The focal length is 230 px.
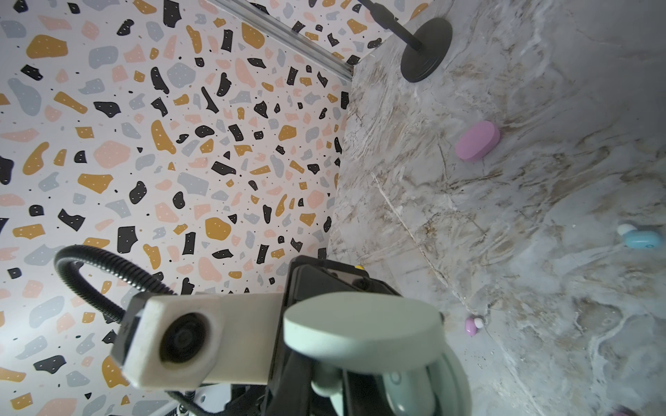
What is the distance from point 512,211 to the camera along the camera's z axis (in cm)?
31.5

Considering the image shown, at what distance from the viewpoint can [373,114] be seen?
0.61 metres

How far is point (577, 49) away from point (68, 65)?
2.828 feet

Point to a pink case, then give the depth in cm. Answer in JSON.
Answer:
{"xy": [477, 140], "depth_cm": 34.6}

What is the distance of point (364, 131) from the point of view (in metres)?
0.64

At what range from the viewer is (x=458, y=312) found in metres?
0.35

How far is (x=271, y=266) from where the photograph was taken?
685 millimetres

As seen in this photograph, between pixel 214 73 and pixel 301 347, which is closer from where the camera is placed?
pixel 301 347

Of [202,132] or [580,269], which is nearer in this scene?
[580,269]

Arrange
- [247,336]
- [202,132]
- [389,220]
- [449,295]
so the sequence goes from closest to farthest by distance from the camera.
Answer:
[247,336] < [449,295] < [389,220] < [202,132]

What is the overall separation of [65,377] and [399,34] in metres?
0.93

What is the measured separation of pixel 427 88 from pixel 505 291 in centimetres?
37.2

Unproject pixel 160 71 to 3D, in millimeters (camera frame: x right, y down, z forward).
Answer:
(-395, -296, 545)

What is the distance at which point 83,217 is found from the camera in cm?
48.9

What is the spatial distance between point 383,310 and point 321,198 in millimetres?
690

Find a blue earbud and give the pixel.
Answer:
(641,240)

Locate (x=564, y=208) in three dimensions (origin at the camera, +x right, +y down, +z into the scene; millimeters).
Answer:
(276, 3, 271)

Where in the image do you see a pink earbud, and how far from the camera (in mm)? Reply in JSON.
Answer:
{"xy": [472, 326], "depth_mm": 321}

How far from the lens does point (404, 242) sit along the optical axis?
0.46 meters

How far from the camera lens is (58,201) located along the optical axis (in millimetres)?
471

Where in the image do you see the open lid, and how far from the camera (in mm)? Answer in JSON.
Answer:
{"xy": [360, 324], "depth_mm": 66}
